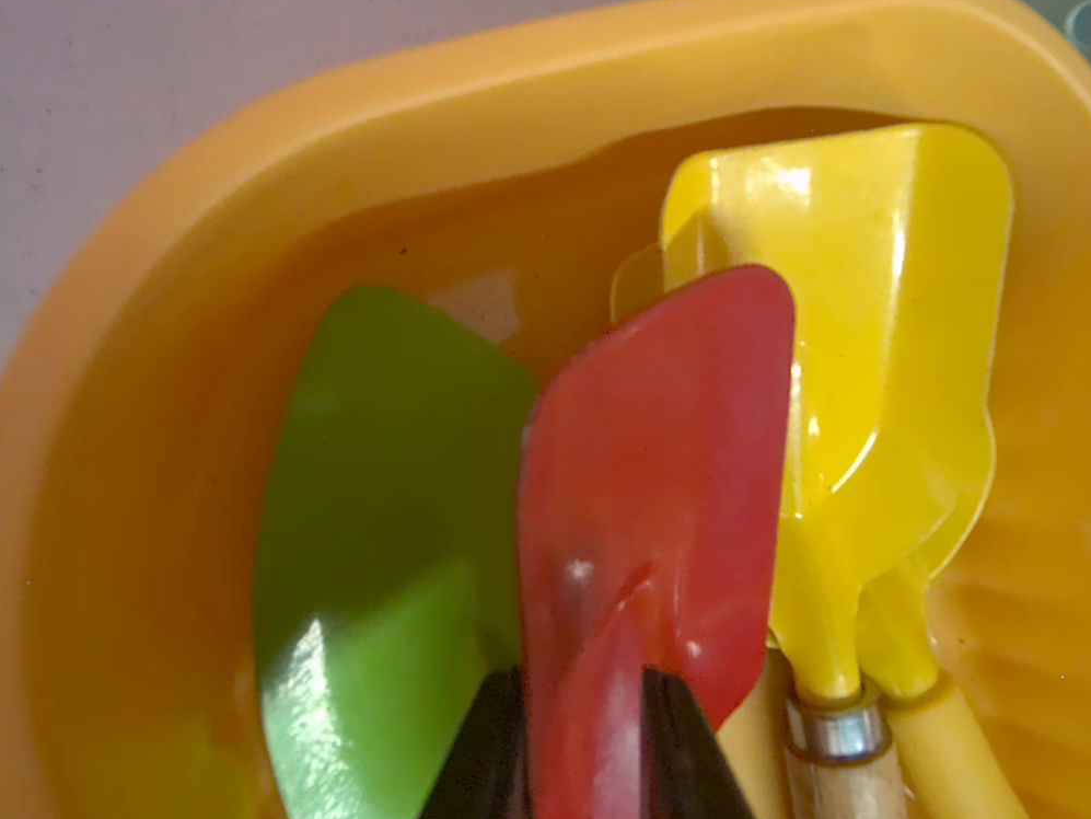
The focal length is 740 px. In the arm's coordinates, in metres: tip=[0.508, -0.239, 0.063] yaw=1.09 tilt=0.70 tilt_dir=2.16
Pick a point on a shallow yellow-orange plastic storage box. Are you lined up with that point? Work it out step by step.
Shallow yellow-orange plastic storage box: pixel (91, 785)
Going straight down, the gripper lands at: (580, 717)
Offset right in the image ≈ -0.052 m
Offset up in the image ≈ 0.005 m, ignoring height (the point only appears below the landing spot because of the viewpoint)
Image right, in the arm's axes = (cos(yaw), sin(yaw)) = (cos(1.09), sin(1.09)) = (0.462, 0.887)
Image up, in the arm's axes = (-sin(yaw), cos(yaw)) = (-0.887, 0.462)
Move = offset right × image right + offset up × image up = -0.052 × (0.462, 0.887) + 0.005 × (-0.887, 0.462) = (-0.028, -0.044) m
Target = tip + move = (0.508, -0.239) + (-0.028, -0.044) = (0.480, -0.283) m
Length of the move = √((-0.028)² + (-0.044)²) = 0.052 m
Lined up (within 0.02 m)? 0.052 ≥ 0.02, so no
